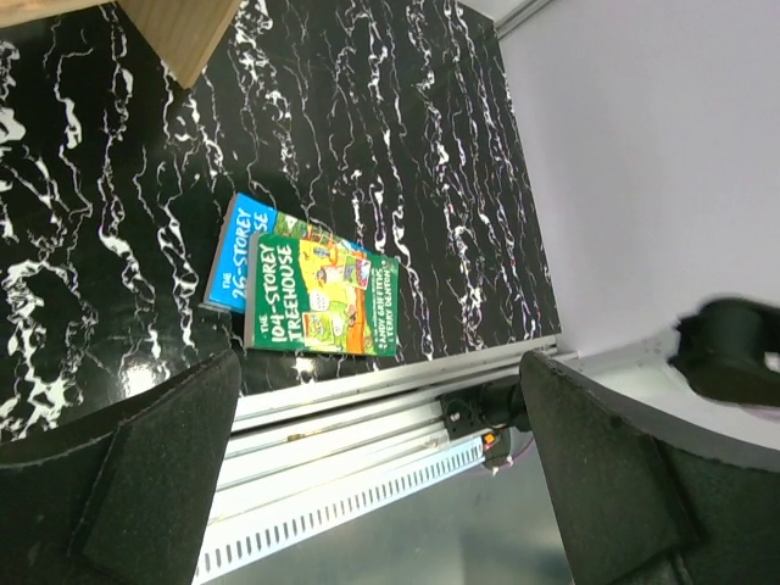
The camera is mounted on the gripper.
Prompt: To slide the blue book at <248, 218> toward the centre of the photo, which side of it should I push, right or left?
Response: Left

Prompt: Hit the blue book at <248, 218> sideways toward the nearest side edge of the frame. Which way is that, left or right?
Response: Left

